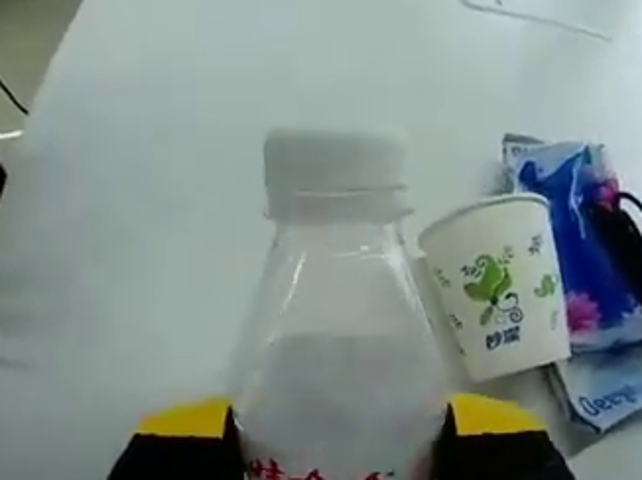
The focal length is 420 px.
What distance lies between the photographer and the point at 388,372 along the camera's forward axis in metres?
0.082

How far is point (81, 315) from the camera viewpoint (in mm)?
195

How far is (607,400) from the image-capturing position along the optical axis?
0.181 meters

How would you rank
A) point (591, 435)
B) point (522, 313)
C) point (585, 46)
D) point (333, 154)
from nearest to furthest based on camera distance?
point (333, 154) → point (522, 313) → point (591, 435) → point (585, 46)

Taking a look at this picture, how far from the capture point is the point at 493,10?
17.07 inches

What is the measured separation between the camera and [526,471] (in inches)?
2.57

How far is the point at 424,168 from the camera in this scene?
27.5cm

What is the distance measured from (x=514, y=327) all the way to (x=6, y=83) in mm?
2013

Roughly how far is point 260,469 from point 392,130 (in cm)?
25.0

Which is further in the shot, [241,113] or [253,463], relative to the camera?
[241,113]

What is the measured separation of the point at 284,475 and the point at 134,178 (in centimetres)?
21.3

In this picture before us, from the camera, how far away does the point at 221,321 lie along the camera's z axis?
8.11 inches

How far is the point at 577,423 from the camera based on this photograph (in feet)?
0.573

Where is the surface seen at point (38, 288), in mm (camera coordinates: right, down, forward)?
(-162, 30, 197)

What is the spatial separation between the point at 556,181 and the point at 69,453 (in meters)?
0.326

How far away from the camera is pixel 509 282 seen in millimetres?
170

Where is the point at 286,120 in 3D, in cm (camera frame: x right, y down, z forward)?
(-2.5, -8.3, 28.2)

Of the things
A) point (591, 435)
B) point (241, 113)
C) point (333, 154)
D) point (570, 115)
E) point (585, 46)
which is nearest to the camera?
point (333, 154)

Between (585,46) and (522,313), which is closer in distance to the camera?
(522,313)

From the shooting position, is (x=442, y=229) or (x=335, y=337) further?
(x=442, y=229)

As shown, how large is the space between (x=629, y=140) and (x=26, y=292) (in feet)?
1.744

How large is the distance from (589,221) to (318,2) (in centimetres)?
32.9

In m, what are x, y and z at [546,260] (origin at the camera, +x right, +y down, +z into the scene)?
(0.104, 0.011, 0.173)
